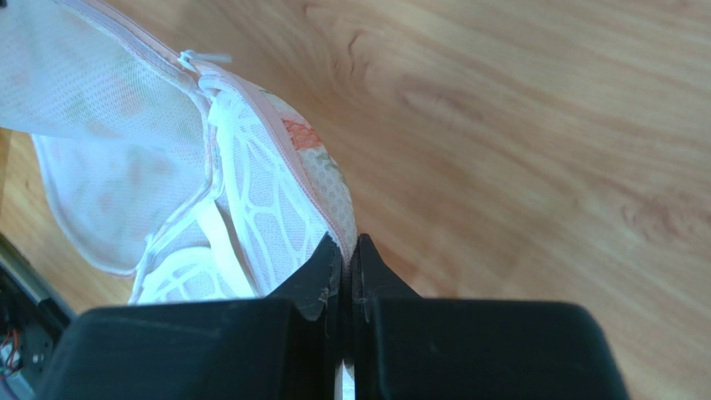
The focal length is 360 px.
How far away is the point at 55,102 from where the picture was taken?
0.695 ft

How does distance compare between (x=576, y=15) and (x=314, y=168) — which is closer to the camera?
(x=314, y=168)

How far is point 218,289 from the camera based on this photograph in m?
0.27

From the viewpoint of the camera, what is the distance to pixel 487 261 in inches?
7.87

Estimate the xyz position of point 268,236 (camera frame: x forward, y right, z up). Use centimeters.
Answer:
(23.9, -5.8, -2.4)

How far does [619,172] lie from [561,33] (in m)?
0.07

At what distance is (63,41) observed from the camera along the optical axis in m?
0.19

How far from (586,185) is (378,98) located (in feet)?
0.39

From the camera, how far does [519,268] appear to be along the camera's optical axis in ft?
0.64

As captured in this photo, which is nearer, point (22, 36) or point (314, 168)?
point (314, 168)

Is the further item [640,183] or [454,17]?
[454,17]

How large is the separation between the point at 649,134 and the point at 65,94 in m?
0.31

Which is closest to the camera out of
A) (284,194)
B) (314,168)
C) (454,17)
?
(314,168)

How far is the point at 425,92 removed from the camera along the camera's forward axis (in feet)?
0.66

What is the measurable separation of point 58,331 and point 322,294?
0.47 meters

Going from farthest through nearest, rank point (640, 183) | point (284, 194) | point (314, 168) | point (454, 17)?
point (284, 194) → point (454, 17) → point (640, 183) → point (314, 168)

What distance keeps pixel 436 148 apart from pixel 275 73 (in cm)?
11.9

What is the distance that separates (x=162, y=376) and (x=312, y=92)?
0.713 ft

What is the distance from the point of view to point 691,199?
16.0cm

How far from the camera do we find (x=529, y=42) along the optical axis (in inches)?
7.00

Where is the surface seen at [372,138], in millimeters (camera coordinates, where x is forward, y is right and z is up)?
(218, 10, 37)

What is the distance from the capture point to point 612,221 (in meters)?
0.17

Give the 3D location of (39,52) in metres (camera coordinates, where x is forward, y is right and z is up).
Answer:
(0.193, -0.173, 0.080)
